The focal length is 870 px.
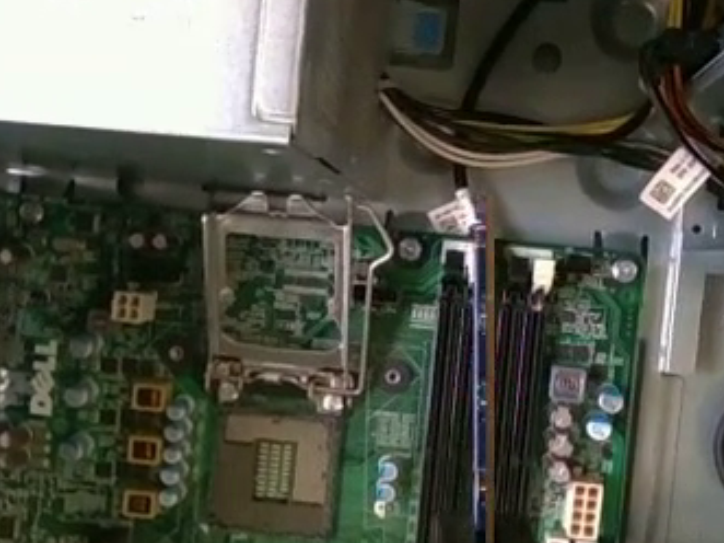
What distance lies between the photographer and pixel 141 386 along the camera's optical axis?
0.971ft

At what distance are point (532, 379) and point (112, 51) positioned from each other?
0.585ft

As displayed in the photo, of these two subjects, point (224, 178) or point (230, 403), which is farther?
point (230, 403)

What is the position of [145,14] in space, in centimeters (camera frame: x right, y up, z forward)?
(-3.8, 4.5, 15.5)

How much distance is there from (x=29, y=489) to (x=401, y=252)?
154mm

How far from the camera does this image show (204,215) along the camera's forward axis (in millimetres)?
303

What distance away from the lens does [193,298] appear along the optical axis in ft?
0.99

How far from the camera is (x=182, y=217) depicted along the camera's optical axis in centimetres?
30.0

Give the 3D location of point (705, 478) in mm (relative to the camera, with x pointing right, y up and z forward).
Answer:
(121, -73, 295)

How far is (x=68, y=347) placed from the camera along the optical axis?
11.75 inches

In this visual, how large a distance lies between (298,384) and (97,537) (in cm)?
8.9

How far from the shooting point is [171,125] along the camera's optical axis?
0.15 m

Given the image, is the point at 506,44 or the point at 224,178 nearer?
the point at 224,178

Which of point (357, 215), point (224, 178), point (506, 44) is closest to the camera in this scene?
point (224, 178)

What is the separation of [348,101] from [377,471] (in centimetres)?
13.7

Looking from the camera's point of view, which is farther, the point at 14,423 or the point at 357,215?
the point at 14,423

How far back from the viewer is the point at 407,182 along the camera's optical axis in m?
0.30

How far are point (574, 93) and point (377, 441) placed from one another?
13.7 centimetres

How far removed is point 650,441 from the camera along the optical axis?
29.5 cm

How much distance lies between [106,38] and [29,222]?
0.17 metres

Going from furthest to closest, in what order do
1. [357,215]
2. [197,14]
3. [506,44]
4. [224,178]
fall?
[506,44], [357,215], [224,178], [197,14]

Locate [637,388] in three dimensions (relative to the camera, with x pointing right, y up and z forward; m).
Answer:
(0.096, -0.041, 0.294)

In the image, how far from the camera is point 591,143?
0.931 feet
